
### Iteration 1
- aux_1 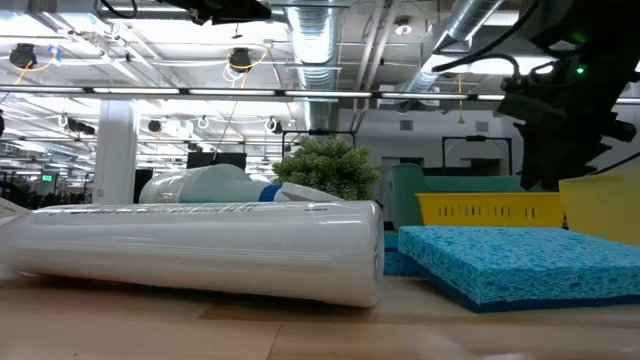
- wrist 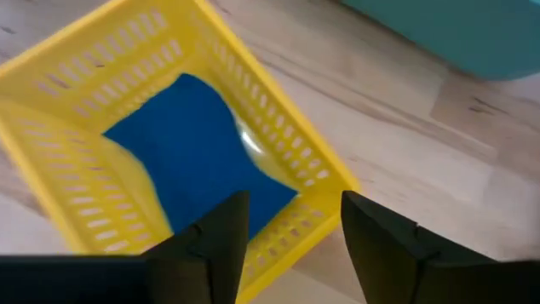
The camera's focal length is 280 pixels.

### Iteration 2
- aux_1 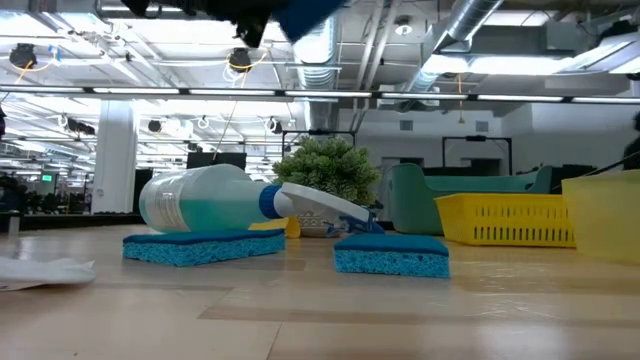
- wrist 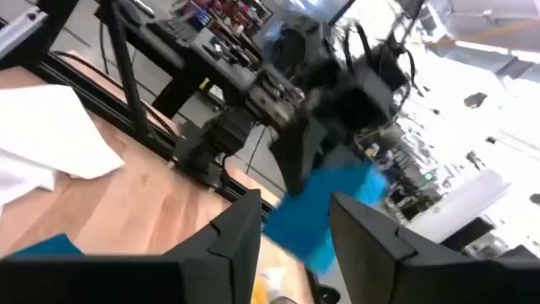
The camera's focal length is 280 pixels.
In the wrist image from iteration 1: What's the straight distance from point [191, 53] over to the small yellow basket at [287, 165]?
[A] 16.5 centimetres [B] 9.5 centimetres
B
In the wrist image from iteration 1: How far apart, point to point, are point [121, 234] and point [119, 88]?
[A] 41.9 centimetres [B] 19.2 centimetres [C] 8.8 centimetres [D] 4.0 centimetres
C
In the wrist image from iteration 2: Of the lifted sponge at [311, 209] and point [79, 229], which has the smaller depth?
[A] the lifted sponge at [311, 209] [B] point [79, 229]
A
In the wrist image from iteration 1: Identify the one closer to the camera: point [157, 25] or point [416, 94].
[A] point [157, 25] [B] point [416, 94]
A
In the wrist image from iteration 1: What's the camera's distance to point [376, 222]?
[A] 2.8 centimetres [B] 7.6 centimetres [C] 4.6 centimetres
B
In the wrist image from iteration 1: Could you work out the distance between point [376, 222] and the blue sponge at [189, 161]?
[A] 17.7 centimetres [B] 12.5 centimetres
B
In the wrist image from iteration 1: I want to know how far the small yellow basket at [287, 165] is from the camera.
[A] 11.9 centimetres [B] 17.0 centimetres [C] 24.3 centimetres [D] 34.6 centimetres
B
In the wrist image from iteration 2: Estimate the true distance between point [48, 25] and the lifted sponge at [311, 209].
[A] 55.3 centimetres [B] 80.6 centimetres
A
